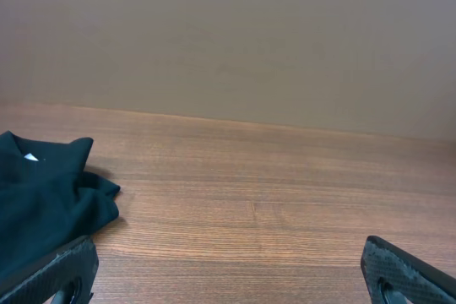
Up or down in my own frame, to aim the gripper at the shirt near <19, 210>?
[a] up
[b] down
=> b
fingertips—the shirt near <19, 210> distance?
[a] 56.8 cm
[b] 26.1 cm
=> b
